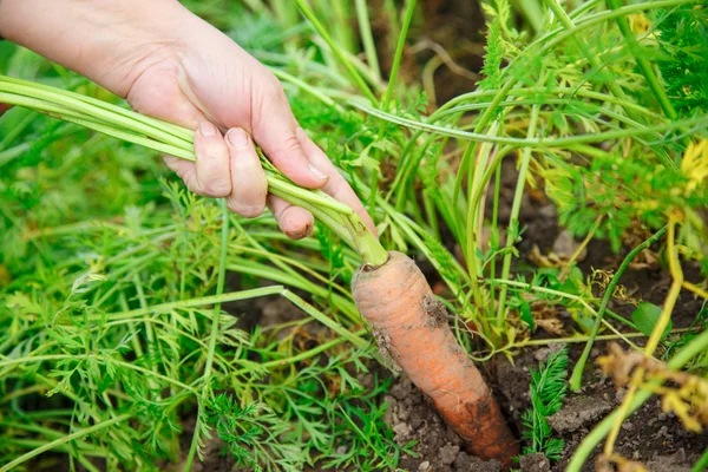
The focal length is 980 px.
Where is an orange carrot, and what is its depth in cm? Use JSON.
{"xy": [432, 353], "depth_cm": 57.2}
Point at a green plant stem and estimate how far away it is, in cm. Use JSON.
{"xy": [516, 216], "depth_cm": 58.7}
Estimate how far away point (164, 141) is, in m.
0.548
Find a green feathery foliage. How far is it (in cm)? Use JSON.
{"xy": [546, 405], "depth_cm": 57.4}
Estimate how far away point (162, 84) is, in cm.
58.4
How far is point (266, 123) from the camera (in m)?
0.571
